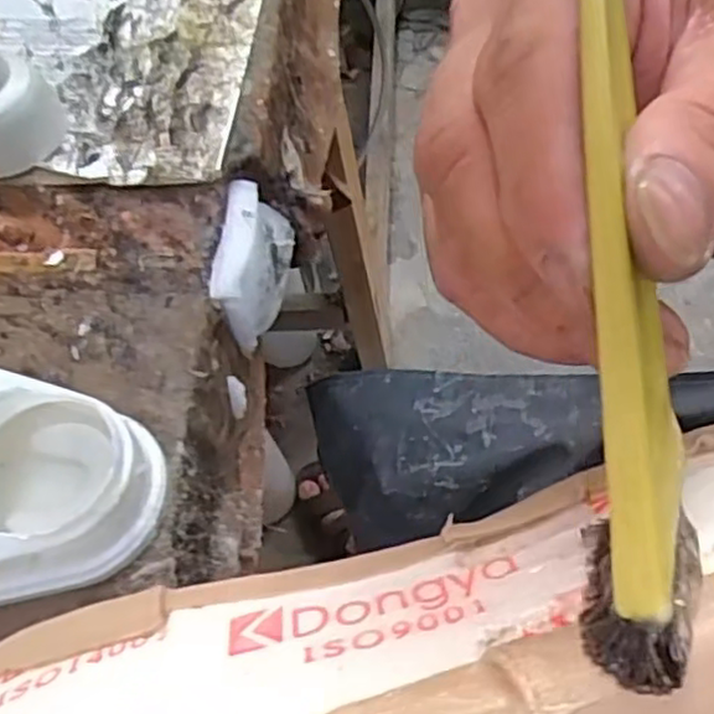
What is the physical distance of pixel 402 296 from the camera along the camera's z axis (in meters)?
1.23

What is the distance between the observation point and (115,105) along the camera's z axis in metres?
0.51

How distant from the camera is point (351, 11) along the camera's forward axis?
1462mm

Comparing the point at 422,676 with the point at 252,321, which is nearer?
the point at 422,676

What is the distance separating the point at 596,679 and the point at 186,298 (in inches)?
14.36

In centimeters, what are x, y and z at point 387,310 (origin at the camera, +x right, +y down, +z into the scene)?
(5.0, -6.8, 120.4)

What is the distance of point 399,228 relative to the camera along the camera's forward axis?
1.32 metres

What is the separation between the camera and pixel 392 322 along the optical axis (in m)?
1.20

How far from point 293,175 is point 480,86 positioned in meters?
0.44

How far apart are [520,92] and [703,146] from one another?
30mm

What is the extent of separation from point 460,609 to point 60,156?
0.44 m

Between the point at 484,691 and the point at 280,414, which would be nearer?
the point at 484,691

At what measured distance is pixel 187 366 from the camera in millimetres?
426

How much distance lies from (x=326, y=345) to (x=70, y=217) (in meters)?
0.73

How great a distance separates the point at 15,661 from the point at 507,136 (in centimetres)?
13.3

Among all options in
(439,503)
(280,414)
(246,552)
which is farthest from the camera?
(280,414)

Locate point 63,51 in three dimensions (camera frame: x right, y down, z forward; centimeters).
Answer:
(-18.3, -19.4, 54.5)

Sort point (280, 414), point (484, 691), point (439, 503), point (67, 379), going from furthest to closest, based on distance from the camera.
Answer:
point (280, 414), point (439, 503), point (67, 379), point (484, 691)

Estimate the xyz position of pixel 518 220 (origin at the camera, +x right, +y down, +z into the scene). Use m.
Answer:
(0.026, -0.021, 0.124)

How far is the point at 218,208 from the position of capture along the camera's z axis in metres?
0.47

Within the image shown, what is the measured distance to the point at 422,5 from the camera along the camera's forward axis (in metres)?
1.49

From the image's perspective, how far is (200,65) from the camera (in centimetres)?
52.0

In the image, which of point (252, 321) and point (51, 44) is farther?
point (51, 44)
